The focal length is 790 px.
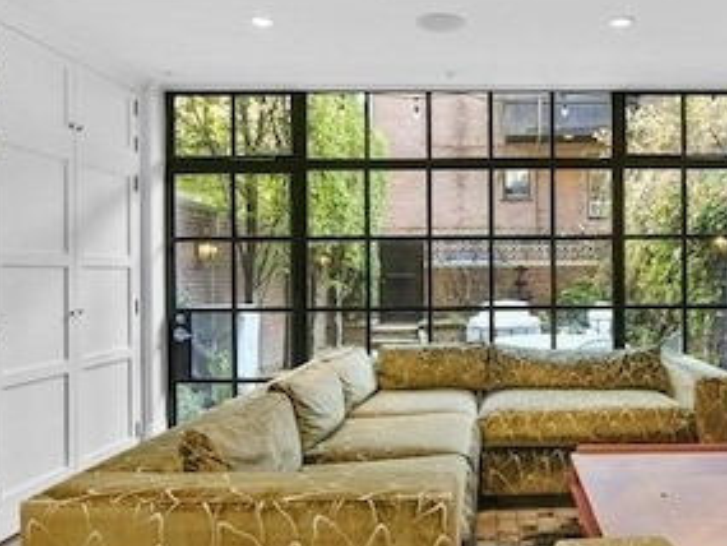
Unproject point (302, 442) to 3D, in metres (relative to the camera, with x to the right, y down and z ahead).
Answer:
(-0.22, 0.66, 3.18)

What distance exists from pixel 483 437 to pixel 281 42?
2268 millimetres

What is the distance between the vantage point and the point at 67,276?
432 centimetres

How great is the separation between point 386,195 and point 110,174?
1623mm

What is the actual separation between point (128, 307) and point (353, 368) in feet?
5.05

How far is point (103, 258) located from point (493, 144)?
2436 mm

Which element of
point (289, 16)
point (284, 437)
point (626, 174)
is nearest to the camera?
point (284, 437)

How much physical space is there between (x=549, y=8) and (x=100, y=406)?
3182 mm

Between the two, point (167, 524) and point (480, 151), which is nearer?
point (167, 524)

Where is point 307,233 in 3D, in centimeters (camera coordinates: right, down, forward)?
(-33, -26, 531)

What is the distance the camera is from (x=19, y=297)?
3910mm

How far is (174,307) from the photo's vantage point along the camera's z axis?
540cm

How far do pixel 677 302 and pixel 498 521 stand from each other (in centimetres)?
220

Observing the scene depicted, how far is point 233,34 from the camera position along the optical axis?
13.6ft

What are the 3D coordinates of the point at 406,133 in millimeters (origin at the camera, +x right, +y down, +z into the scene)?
(307, -909, 5234)

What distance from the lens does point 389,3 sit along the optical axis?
3.57m

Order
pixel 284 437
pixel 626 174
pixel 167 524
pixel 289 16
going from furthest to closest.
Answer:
1. pixel 626 174
2. pixel 289 16
3. pixel 284 437
4. pixel 167 524

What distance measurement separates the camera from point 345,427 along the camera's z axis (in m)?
3.67

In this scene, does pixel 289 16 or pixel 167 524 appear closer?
pixel 167 524

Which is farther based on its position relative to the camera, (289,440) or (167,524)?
(289,440)

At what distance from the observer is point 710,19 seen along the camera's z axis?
357cm

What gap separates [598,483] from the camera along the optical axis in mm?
2745

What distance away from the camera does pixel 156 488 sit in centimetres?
201
